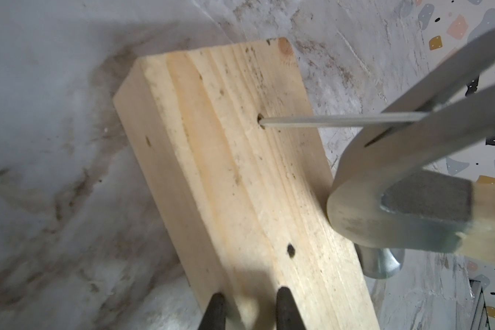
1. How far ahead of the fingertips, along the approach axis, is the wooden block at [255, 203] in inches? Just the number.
0.6
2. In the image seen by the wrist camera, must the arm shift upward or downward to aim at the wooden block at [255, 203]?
up
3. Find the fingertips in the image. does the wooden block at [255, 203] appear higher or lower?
higher
